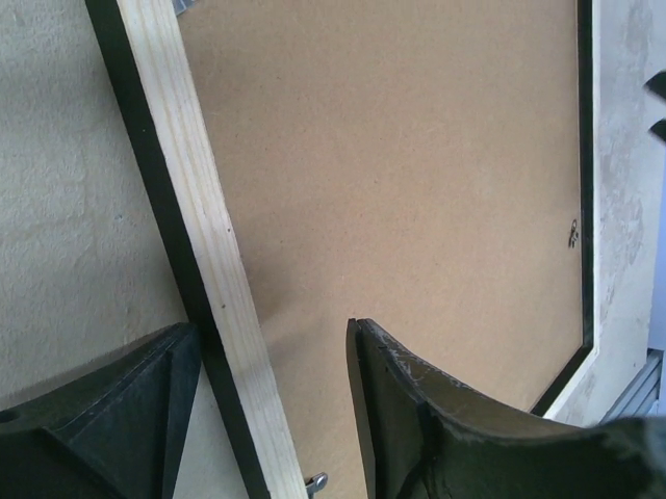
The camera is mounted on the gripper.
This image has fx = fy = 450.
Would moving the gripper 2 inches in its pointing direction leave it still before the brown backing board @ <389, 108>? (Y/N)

Y

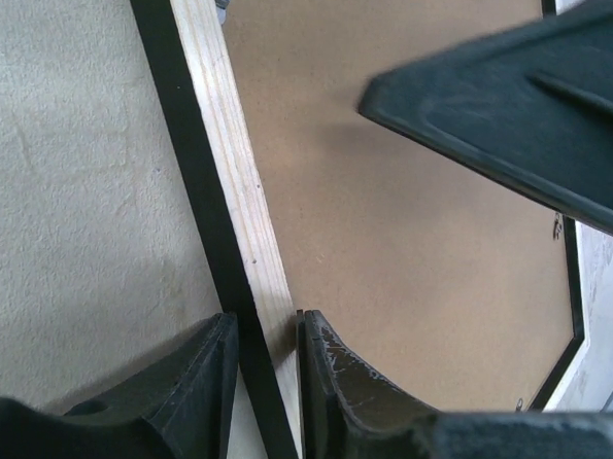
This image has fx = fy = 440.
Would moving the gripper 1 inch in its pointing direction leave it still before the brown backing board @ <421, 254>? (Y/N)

Y

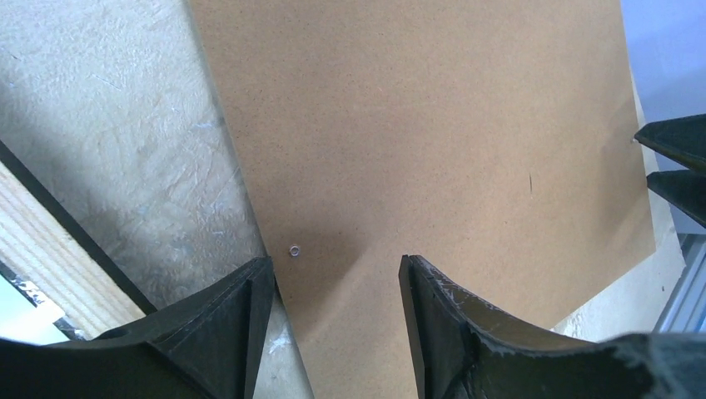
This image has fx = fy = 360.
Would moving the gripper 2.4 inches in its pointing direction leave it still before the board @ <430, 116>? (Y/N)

Y

